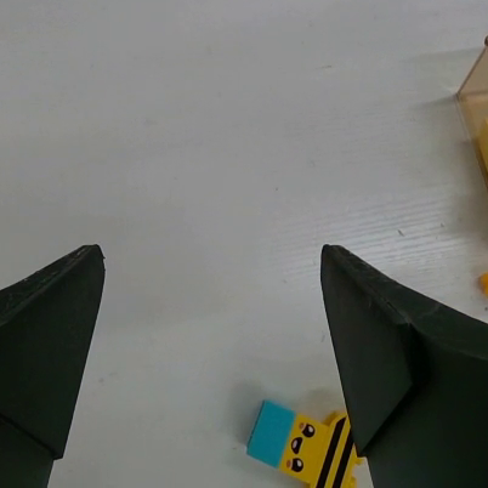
1. Lateral offset, tool tip to the teal brick located at (267, 430)?
1.1 inches to the right
2. Please tell me the depth of the black-striped yellow brick located at (322, 453) as seen from the camera.
about 10.3 inches
3. The black-striped yellow brick located at (322, 453) sits on which side of the fingers, left or right?
right
4. I'd like the distance from the camera to the teal brick located at (267, 430).
about 10.6 inches
